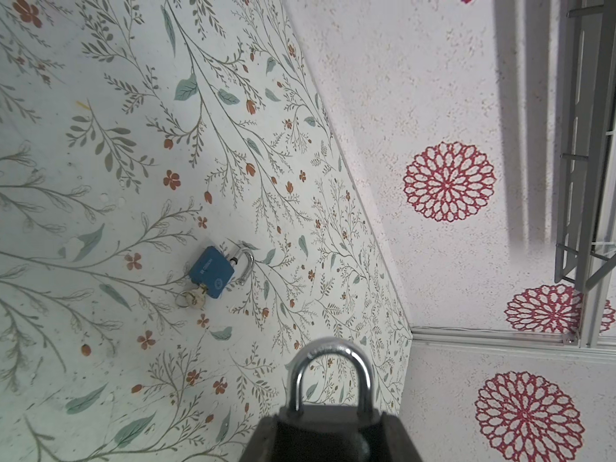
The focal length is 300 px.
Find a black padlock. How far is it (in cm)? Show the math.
Pixel: (329, 436)
Opposite edges: (278, 429), (380, 430)
Apparent span = √((380 - 278)² + (430 - 429)²) = 102 px
True span ≈ 3.0 cm
Distance from the camera = focal length × true span / apparent span = 300 × 3.0 / 102 = 8.8 cm
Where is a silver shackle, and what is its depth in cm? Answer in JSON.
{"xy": [326, 346], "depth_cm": 9.3}
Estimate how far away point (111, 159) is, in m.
0.237
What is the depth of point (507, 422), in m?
0.690
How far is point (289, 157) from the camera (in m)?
0.430
